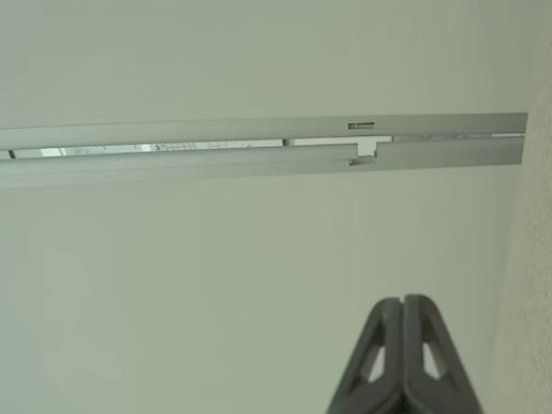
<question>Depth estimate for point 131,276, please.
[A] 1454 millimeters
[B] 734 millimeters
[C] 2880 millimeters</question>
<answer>B</answer>
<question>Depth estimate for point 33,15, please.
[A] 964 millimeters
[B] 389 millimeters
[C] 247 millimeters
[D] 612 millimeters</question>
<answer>D</answer>
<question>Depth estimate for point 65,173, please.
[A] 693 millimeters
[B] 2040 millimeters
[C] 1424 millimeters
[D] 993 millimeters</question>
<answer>A</answer>
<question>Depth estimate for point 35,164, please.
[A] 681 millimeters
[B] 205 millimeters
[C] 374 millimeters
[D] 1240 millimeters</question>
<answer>A</answer>
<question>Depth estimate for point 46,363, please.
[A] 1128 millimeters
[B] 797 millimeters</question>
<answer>B</answer>
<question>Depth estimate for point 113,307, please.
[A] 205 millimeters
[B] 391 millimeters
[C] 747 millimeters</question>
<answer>C</answer>
